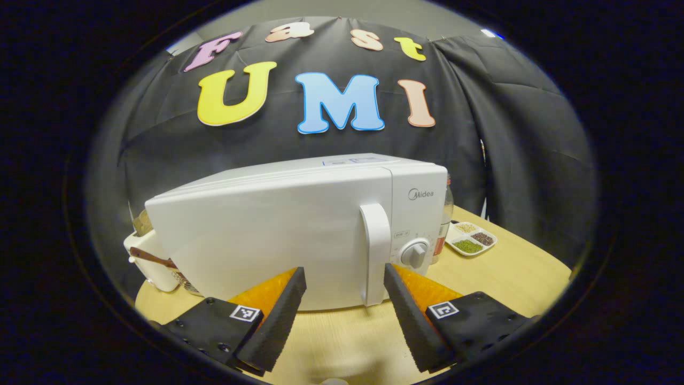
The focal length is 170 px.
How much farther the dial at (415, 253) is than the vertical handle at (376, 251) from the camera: 0.034 meters.
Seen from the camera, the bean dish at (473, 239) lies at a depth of 0.390 meters.
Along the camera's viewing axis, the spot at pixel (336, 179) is 0.158 meters out.
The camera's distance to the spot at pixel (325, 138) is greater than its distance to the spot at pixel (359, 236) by 0.420 meters.
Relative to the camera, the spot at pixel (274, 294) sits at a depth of 0.093 meters.
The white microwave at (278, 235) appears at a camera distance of 0.164 meters.
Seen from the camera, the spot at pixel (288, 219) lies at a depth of 0.161 meters.
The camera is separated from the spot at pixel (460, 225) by 0.474 meters.
